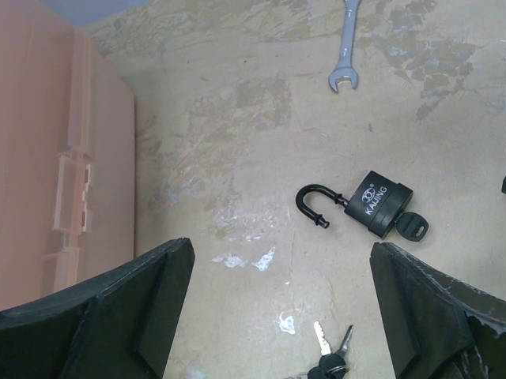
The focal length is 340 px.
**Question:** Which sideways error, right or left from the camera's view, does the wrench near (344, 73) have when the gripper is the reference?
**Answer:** right

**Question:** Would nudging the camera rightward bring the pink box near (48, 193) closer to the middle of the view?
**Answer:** no

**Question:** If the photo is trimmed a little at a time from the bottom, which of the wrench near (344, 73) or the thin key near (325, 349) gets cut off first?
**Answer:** the thin key

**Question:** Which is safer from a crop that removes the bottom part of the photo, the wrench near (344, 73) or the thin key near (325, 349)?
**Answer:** the wrench

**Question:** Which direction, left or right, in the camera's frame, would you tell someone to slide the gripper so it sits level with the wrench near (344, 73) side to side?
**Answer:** right

